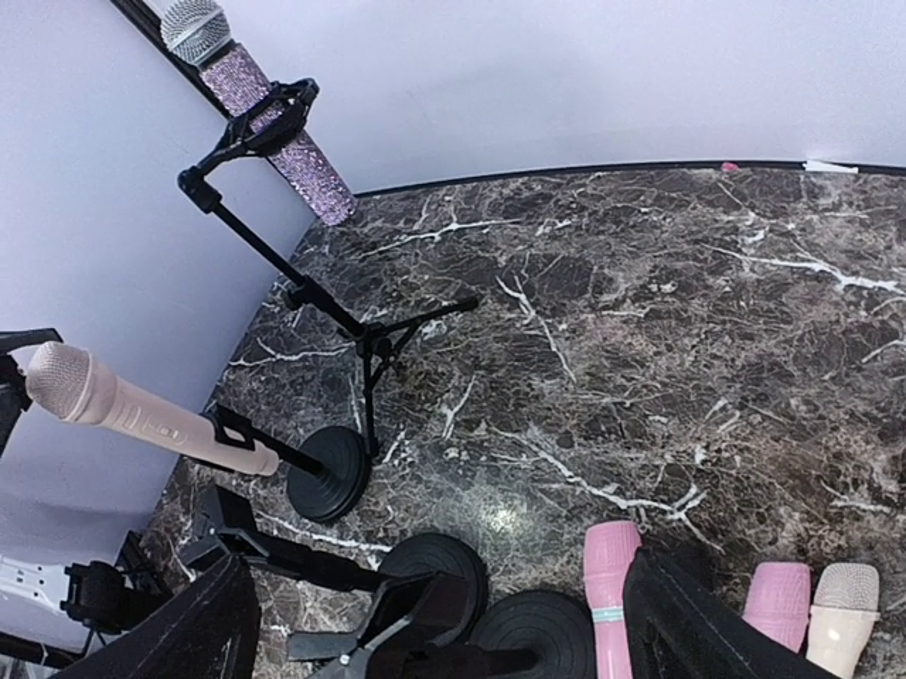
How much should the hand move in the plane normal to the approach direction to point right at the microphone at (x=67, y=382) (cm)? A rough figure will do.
left by 22 and down by 3
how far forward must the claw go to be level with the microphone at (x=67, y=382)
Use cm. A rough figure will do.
13
